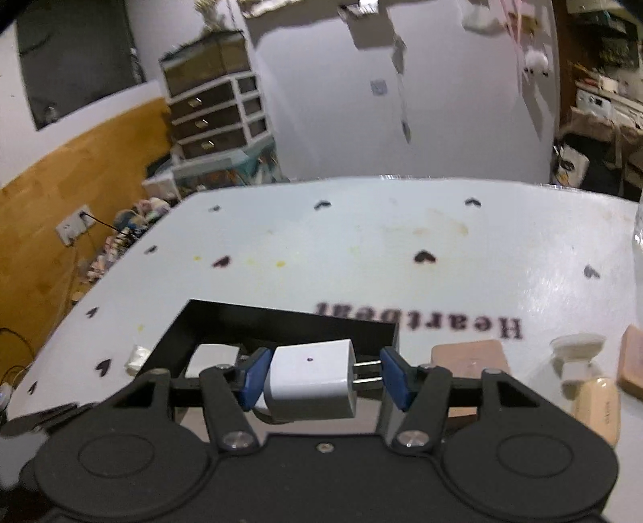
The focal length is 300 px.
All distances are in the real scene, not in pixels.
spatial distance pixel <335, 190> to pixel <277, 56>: 0.797 m
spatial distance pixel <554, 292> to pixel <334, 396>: 0.298 m
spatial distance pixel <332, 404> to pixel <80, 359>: 0.424 m
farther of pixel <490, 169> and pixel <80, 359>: Pixel <490, 169>
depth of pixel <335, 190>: 0.541 m
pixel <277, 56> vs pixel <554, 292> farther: Pixel <277, 56>
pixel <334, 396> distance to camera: 0.109 m
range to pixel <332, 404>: 0.110 m
